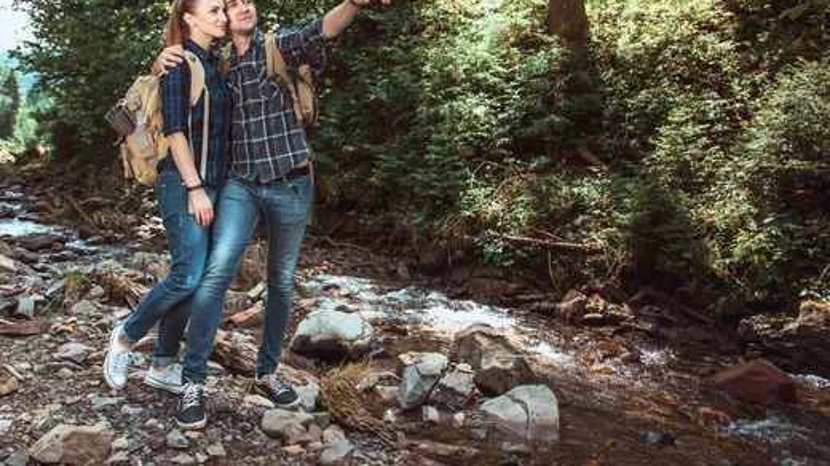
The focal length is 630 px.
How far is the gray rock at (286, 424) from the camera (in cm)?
355.3
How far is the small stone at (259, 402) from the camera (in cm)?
388.5
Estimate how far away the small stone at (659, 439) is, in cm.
431.6
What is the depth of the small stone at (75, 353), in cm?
448.4
